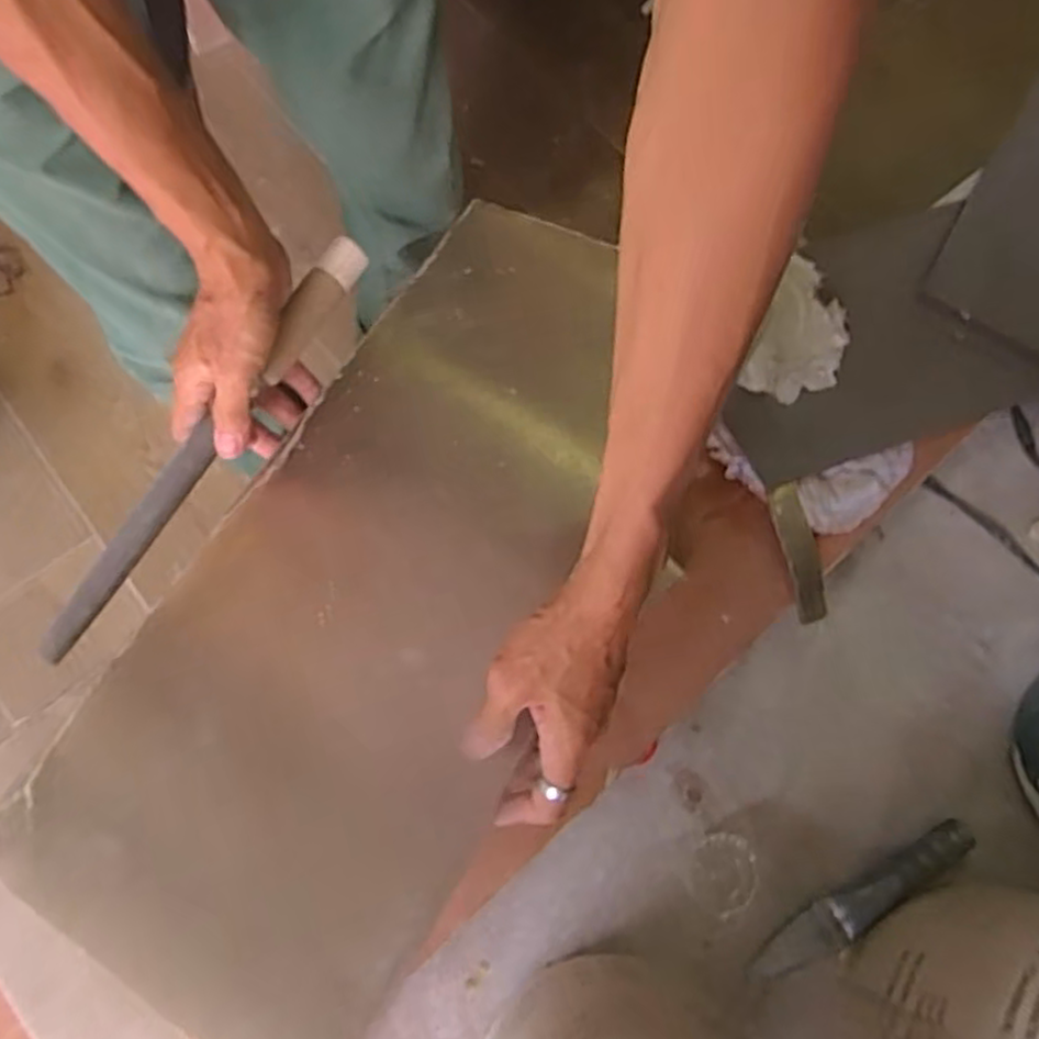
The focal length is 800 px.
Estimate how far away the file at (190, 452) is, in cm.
49.4
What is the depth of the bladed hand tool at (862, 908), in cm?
62.0
